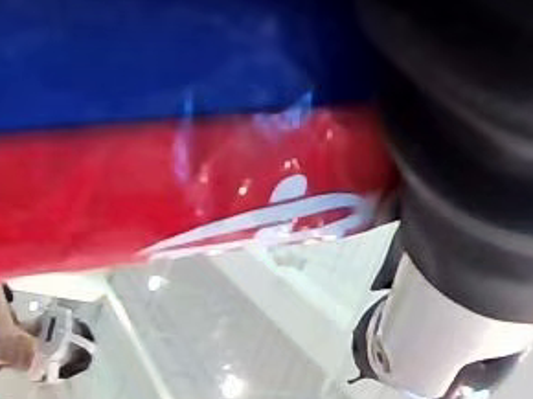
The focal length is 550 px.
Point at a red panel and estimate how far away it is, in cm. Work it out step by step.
Pixel: (142, 201)
Opposite edges: (142, 124), (158, 241)
Size in the image = √((158 - 142)² + (241 - 124)²) = 118 px
True size ≈ 1.3 cm
Depth = focal length · true size / size in the image = 550 · 1.3 / 118 = 6.1 cm
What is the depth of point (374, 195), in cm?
7.6
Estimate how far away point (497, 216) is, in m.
0.07
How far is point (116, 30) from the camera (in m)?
0.06
